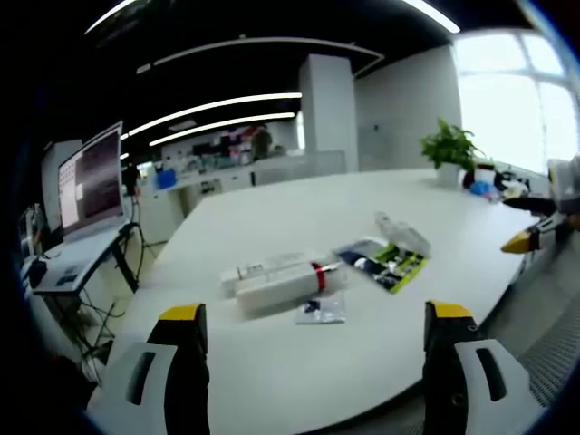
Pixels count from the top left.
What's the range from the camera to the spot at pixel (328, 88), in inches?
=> 91.3 inches
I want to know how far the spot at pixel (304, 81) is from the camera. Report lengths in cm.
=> 242.5 centimeters
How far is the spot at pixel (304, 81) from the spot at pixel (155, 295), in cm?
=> 322.1 centimeters
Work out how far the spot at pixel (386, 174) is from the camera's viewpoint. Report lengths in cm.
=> 117.3 centimeters
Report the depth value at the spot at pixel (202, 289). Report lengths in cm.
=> 29.3 centimeters
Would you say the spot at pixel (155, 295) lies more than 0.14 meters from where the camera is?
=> Yes
